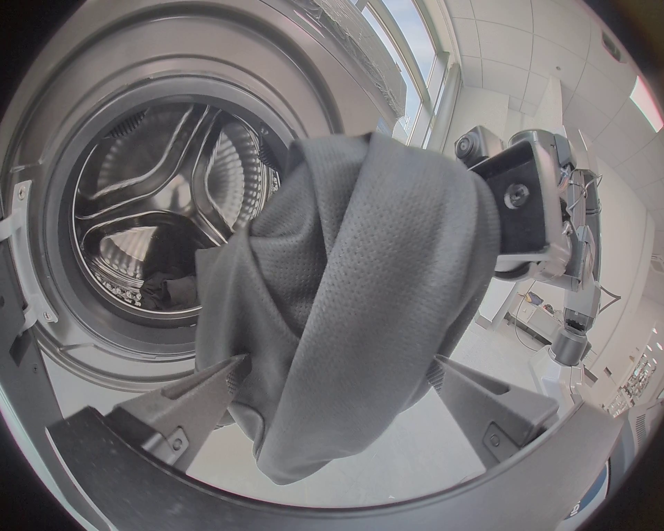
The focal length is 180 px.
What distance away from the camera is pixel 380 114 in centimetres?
24.1

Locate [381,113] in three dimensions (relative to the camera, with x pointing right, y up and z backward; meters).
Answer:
(0.084, 0.258, -0.243)

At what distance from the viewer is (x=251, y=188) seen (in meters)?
0.459

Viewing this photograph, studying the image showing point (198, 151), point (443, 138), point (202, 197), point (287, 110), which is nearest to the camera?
point (287, 110)

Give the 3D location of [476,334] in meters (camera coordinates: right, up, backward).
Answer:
(1.211, -0.579, -1.190)

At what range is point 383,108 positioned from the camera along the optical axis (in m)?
0.237

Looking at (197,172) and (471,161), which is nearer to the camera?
(471,161)

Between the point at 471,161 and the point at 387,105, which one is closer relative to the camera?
the point at 471,161

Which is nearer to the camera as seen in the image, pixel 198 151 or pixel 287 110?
pixel 287 110

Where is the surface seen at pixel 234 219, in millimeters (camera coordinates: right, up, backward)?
(-275, 131, -460)

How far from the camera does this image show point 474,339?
43.61 inches

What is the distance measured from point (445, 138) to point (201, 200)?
2529 mm

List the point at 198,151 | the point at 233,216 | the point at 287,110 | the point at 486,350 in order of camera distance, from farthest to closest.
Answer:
the point at 486,350
the point at 233,216
the point at 198,151
the point at 287,110

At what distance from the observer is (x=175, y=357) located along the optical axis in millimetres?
177

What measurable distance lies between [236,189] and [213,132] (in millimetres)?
159

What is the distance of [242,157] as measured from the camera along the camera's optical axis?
15.65 inches

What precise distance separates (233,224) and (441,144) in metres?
2.364

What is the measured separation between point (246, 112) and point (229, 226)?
1.277 ft

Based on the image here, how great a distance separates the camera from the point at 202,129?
0.277 m

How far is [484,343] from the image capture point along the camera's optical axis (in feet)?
3.525

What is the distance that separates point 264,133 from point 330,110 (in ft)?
0.293

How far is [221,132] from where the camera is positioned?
323 millimetres

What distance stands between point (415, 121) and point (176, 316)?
2.387m
